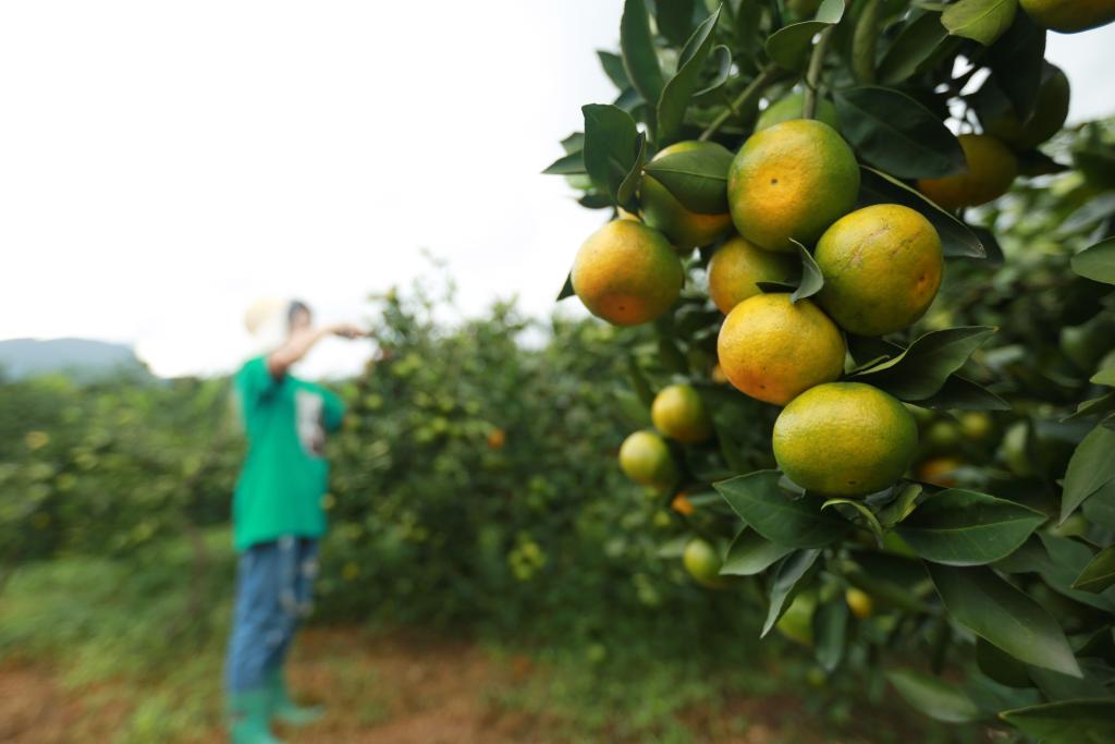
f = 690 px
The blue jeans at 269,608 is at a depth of 235 cm.
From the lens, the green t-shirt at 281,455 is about 247 cm away.
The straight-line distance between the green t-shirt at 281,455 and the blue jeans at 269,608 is 52 cm.
